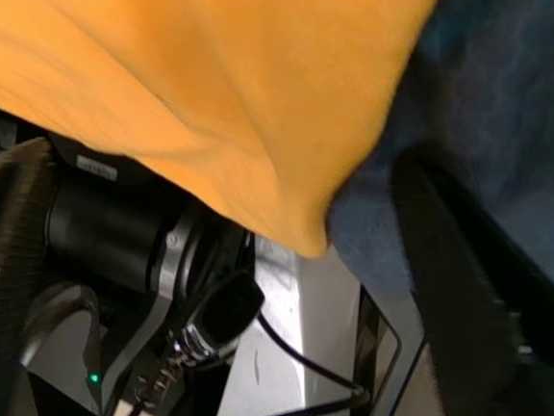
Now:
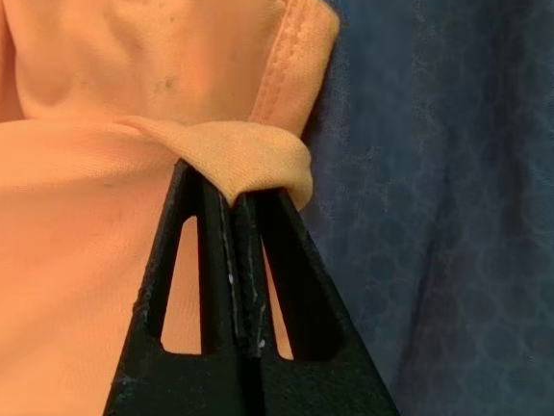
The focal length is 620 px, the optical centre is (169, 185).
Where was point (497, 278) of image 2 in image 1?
out of view
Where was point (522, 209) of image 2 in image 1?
out of view
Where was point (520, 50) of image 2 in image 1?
out of view
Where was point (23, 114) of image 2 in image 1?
out of view
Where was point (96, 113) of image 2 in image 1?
out of view
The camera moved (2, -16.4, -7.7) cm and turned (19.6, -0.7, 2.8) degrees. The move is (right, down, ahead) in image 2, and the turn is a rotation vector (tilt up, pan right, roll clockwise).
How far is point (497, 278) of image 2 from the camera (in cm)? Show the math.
Same point in image 1: out of view, so can't triangulate
Depth by eye ≈ 13.0 cm
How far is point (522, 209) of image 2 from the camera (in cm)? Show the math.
Same point in image 1: out of view, so can't triangulate
Depth by eye ≈ 13.0 cm
